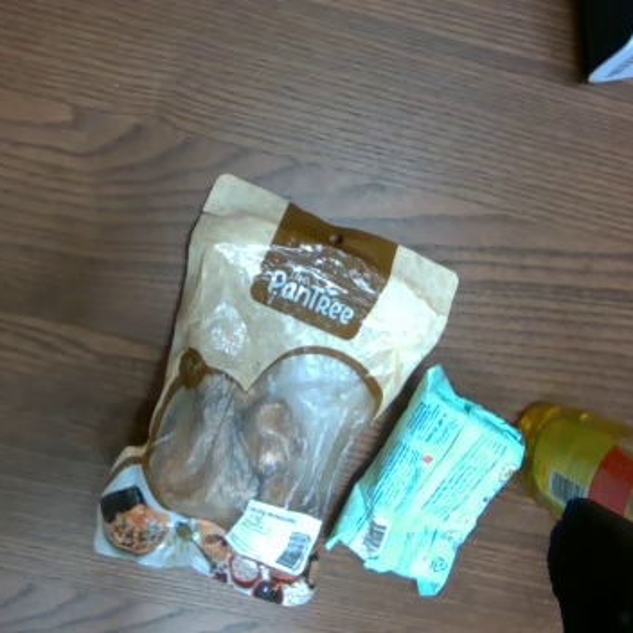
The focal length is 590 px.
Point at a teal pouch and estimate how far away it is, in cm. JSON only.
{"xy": [452, 455], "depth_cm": 33.7}
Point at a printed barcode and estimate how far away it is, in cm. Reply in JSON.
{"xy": [560, 484], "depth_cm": 31.6}
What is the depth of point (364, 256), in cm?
33.4
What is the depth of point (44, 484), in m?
0.35
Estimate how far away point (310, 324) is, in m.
0.34
